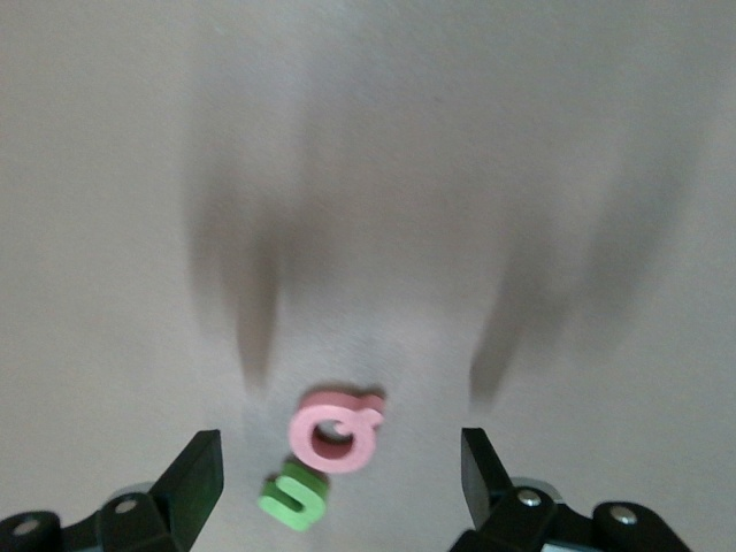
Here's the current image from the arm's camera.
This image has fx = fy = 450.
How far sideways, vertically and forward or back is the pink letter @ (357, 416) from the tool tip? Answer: 0.006 m right, 0.006 m up and 0.006 m forward, relative to the hand.
